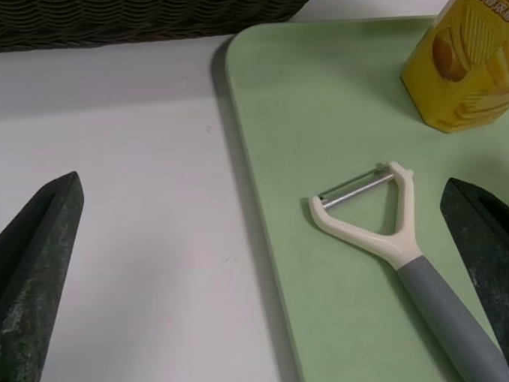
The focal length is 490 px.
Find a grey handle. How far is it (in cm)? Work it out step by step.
Pixel: (479, 361)
Edges: (443, 349), (480, 325)
Size in pixels = sqrt((480 - 443)^2 + (349 - 325)^2) = 44 px
Actual size: about 2.2 cm
Depth = focal length * actual size / size in pixels = 490 * 2.2 / 44 = 24.5 cm
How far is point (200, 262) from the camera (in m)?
0.260
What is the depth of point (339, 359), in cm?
24.6
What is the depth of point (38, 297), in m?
0.090
